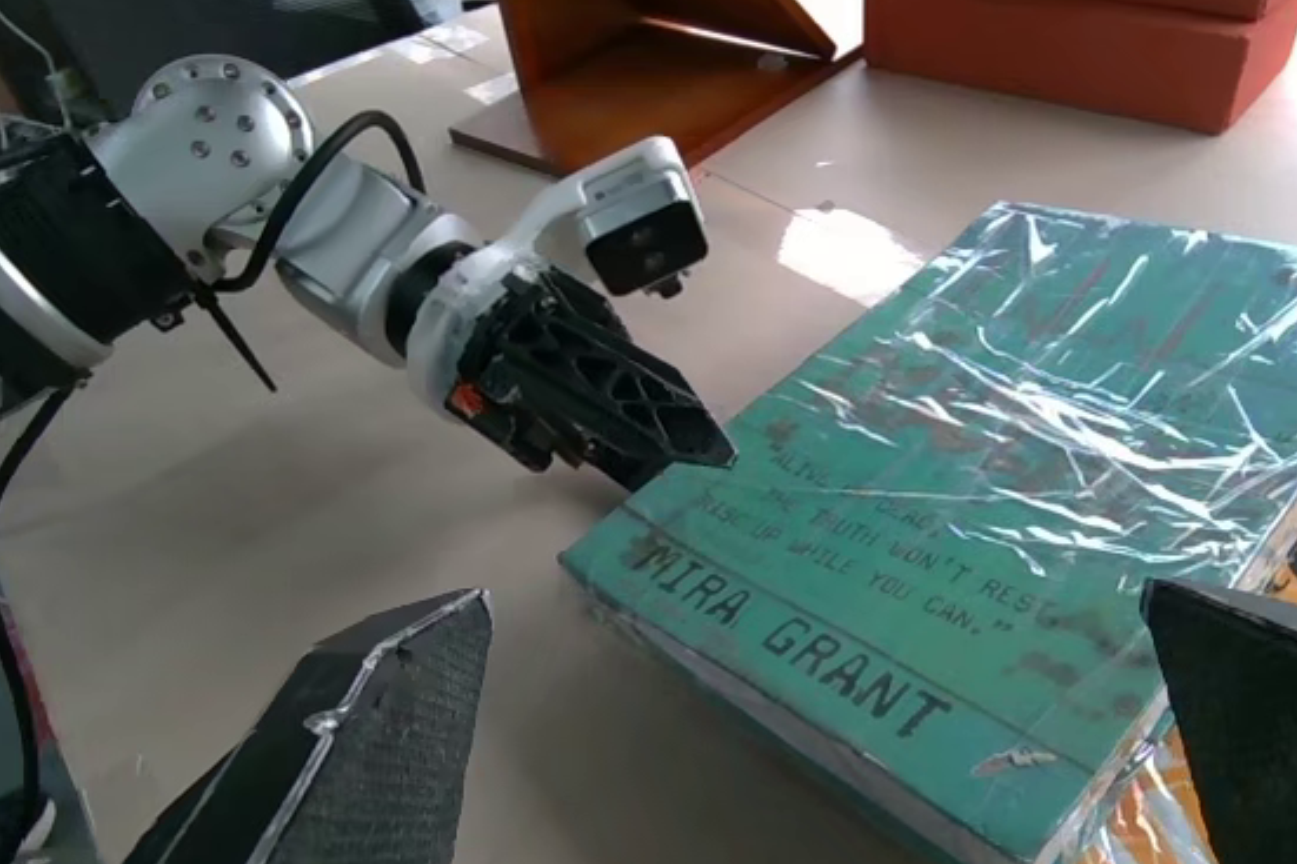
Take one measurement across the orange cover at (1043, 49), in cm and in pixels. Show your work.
Physical size ≈ 23.1 cm
Edge pixels: (867, 41), (1285, 61)
Size in the image = √((1285 - 867)² + (61 - 41)²) = 418 px
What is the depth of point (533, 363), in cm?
28.5
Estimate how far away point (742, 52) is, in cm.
59.6
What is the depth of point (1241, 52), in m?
0.444
